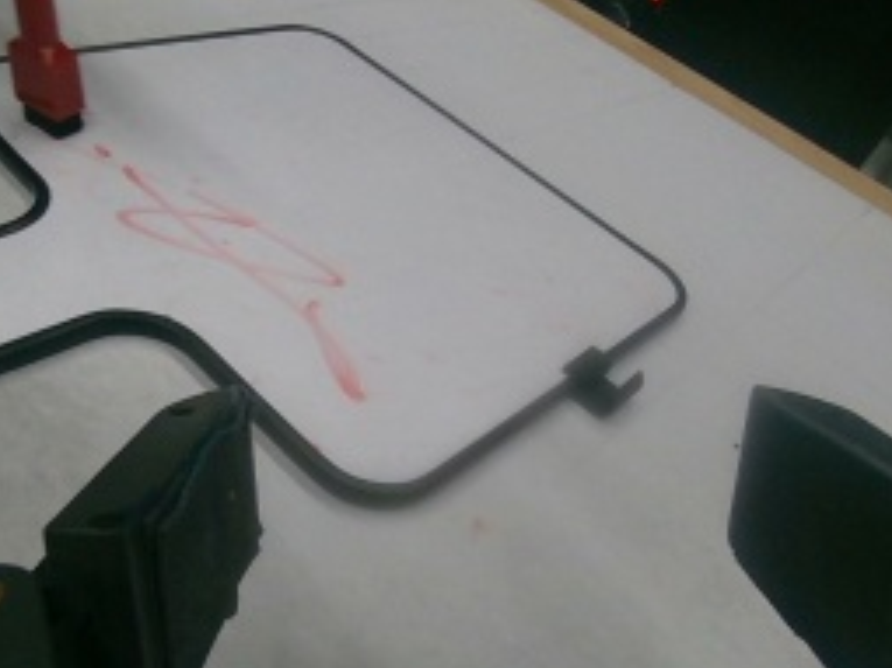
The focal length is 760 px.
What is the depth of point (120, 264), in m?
0.195
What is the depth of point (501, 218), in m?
0.259
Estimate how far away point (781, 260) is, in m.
0.306
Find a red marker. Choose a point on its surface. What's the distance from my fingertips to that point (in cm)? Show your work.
Where the fingertips would meet: at (496, 460), depth: about 11.2 cm
Red marker: at (43, 57), depth: about 20.7 cm
Ahead = object depth - fingertip depth = 20.7 - 11.2 = 9.5 cm
Right of the fingertips: about -11.6 cm
Down from the fingertips: about -10.5 cm
Distance = sqrt(ahead^2 + right^2 + down^2) = sqrt(9.5^2 + (-11.6)^2 + (-10.5)^2) = 18.3 cm
